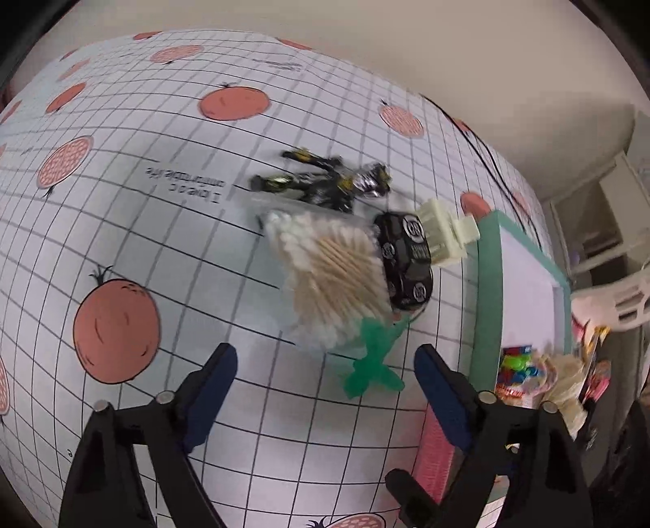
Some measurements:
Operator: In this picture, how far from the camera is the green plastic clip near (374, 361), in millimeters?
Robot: approx. 132mm
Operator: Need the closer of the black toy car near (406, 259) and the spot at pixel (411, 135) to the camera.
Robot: the black toy car near (406, 259)
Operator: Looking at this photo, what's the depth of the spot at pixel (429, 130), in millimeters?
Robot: approx. 266mm
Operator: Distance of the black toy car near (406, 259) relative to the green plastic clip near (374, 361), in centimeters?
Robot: approx. 6.6cm
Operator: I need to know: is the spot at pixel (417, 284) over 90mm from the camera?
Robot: yes
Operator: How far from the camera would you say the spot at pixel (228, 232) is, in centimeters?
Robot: approx. 14.6cm
